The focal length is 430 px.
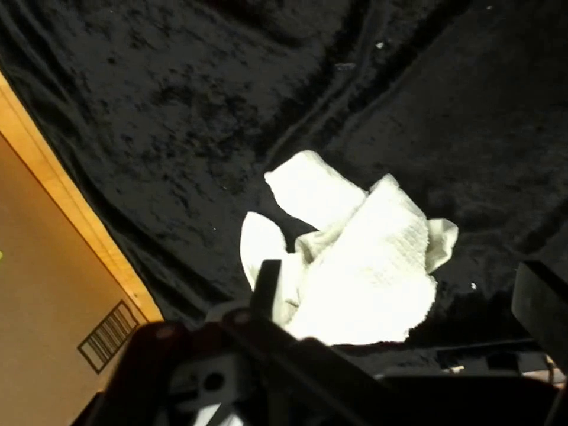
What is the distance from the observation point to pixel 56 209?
481 millimetres

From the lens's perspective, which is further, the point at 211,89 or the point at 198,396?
the point at 211,89

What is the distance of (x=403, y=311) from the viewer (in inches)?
12.45

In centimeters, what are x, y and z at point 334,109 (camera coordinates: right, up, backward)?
(4.1, 8.2, -34.4)

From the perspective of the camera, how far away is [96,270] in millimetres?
500

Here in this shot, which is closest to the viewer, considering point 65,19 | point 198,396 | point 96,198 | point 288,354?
point 288,354

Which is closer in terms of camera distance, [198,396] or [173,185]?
[198,396]

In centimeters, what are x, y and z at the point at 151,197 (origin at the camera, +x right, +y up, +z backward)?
(-13.1, 1.5, -44.2)

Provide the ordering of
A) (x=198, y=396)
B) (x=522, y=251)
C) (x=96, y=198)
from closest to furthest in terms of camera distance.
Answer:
(x=198, y=396) < (x=522, y=251) < (x=96, y=198)

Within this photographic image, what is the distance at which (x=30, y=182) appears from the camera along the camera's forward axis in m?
0.466

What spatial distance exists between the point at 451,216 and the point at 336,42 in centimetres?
16.7

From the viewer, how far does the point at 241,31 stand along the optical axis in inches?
13.31

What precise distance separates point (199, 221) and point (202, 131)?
95 millimetres

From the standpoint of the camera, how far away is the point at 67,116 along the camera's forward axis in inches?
16.72

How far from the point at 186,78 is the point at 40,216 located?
221mm

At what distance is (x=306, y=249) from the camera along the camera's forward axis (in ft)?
1.286

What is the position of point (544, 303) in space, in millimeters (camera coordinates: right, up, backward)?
(84, -29, -133)

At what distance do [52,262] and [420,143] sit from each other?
0.377 m

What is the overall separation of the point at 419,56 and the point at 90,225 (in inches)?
14.74

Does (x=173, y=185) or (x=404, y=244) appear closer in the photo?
(x=404, y=244)

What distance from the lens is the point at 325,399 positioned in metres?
0.080

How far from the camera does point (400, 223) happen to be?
0.314 metres

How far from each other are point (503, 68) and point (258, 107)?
0.188m
